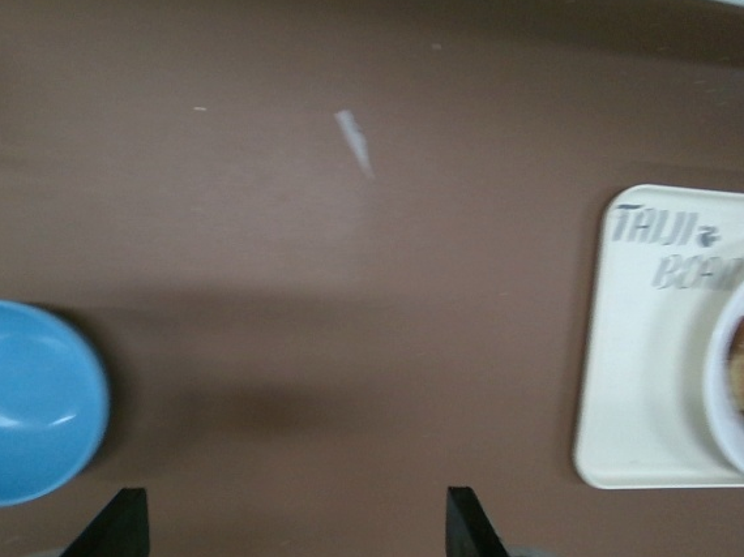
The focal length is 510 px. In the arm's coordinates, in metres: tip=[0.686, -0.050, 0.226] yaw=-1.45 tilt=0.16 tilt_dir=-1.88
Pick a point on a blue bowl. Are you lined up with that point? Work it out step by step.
Blue bowl: at (8, 386)
Going straight down, the gripper lands at: (272, 343)
Error right in the picture ≈ -0.185 m
Error up in the picture ≈ -0.018 m
Picture right, in the arm's axes = (cos(yaw), sin(yaw)) = (cos(-1.45), sin(-1.45)) = (0.121, -0.993)
Picture up, in the arm's axes = (-sin(yaw), cos(yaw)) = (0.993, 0.121)
Move = error right × picture right + error up × picture up = -0.185 × (0.121, -0.993) + (-0.018) × (0.993, 0.121) = (-0.040, 0.182) m
Goal = tip + move = (0.686, -0.050) + (-0.040, 0.182) = (0.646, 0.132) m
Length of the move = √((-0.040)² + 0.182²) = 0.186 m
Lined up (within 0.02 m)? 0.186 ≥ 0.02, so no
